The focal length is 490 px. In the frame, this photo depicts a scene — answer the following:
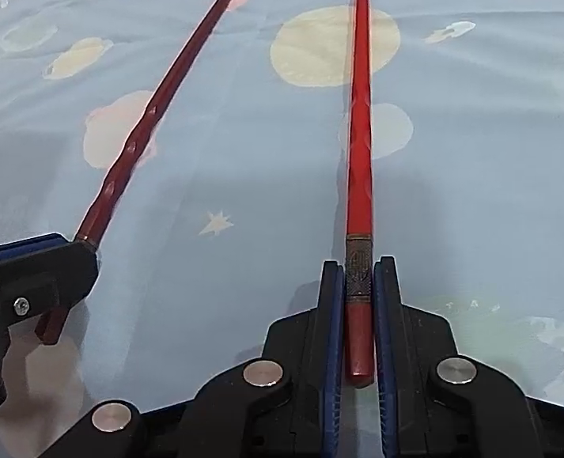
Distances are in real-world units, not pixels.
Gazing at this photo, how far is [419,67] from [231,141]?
73 mm

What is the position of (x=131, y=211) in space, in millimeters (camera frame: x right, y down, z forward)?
(-54, -5, 172)

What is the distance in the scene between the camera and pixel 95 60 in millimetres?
236

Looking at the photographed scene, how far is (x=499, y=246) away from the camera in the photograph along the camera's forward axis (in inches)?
4.87

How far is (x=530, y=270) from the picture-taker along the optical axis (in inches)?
4.62

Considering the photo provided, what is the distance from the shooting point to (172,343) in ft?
0.463

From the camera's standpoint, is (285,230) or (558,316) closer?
(558,316)

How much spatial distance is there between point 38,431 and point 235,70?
157 mm

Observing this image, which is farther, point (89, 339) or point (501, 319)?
point (89, 339)

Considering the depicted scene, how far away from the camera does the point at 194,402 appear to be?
0.243 ft

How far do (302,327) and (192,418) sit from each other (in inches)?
1.32

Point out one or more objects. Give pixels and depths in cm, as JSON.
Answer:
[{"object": "bright red chopstick", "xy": [359, 85], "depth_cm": 16.4}, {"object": "dark chopstick", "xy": [175, 75], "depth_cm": 20.3}]

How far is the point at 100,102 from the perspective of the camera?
8.42 inches

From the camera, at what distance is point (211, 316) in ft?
0.464

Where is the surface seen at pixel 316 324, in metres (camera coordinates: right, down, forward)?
(0.006, 0.019, 0.096)

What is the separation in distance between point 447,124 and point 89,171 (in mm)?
140

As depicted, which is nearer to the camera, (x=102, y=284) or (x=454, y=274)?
(x=454, y=274)

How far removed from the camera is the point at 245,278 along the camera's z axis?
5.68 inches
